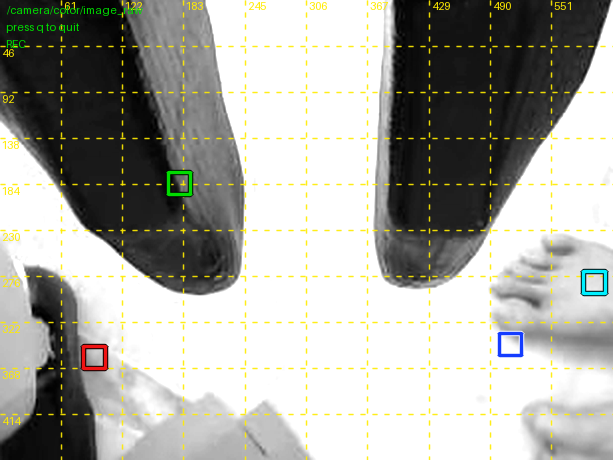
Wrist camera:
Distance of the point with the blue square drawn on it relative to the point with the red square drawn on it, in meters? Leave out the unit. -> 0.334
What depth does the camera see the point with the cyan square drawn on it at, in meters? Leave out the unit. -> 0.641
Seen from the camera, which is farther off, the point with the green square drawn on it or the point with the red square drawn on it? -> point with the red square drawn on it
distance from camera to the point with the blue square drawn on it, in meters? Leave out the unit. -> 0.655
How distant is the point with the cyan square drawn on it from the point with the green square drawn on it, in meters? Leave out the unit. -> 0.621
